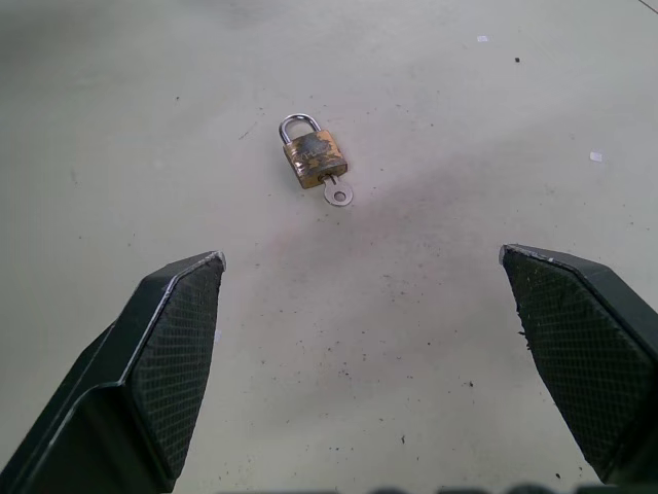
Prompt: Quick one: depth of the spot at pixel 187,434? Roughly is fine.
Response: 7 cm.

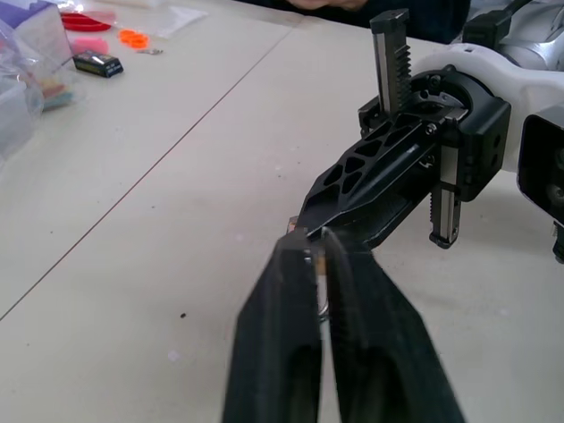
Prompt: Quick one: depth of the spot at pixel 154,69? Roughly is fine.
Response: 41 cm.

